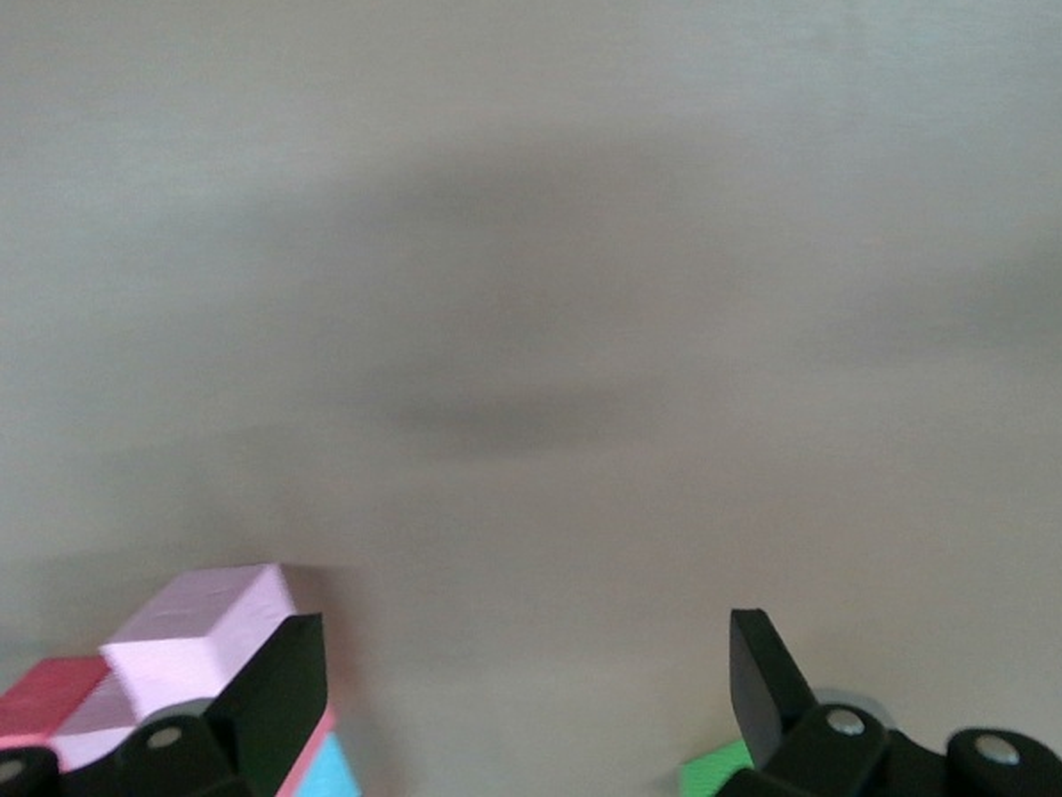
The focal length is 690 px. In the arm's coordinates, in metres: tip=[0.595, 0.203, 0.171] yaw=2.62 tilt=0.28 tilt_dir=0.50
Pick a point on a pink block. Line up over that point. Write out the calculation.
Pink block: pixel (184, 646)
Going straight down, the gripper lands at: (600, 374)
Gap right in the image ≈ -0.200 m
Gap up in the image ≈ -0.128 m
Image right, in the arm's axes = (cos(yaw), sin(yaw)) = (cos(2.62), sin(2.62)) = (-0.867, 0.498)
Image up, in the arm's axes = (-sin(yaw), cos(yaw)) = (-0.498, -0.867)
Move = gap right × image right + gap up × image up = -0.200 × (-0.867, 0.498) + (-0.128) × (-0.498, -0.867) = (0.237, 0.011) m
Target = tip + move = (0.595, 0.203) + (0.237, 0.011) = (0.832, 0.214) m
Length of the move = √(0.237² + 0.011²) = 0.237 m
Lined up to begin with (within 0.02 m)? 0.237 ≥ 0.02, so no
